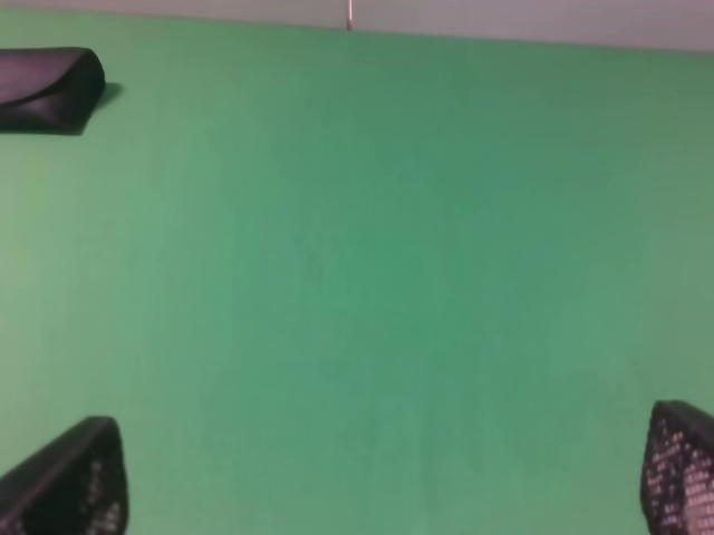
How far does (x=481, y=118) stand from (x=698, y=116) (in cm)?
18.9

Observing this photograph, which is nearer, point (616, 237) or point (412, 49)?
point (616, 237)

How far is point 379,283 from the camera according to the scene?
461 mm

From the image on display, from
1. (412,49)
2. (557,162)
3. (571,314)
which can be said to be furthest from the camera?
(412,49)

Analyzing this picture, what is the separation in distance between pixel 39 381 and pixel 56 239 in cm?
11.8

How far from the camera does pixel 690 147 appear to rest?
22.23 inches

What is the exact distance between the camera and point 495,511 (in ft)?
1.183

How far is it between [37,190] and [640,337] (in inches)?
17.42

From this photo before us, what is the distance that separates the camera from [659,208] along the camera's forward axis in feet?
1.690

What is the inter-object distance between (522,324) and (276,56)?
1.181ft

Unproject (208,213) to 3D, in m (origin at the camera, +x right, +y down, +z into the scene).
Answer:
(-0.112, -0.041, 0.505)

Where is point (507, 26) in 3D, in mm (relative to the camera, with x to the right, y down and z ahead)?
(141, -232, 656)

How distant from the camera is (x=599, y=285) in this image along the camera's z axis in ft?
1.521

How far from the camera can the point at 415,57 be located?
2.109 ft

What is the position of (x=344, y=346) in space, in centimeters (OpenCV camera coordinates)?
(-1.0, 4.9, 42.8)

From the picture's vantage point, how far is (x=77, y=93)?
56.6 centimetres

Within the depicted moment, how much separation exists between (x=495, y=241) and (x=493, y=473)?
17.7 centimetres

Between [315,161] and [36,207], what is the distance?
211 mm

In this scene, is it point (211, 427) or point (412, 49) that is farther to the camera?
point (412, 49)

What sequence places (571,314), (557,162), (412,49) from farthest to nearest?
1. (412,49)
2. (557,162)
3. (571,314)

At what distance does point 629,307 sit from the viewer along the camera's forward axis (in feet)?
1.483

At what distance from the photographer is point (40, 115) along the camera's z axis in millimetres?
550

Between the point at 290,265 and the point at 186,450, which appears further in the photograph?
the point at 290,265
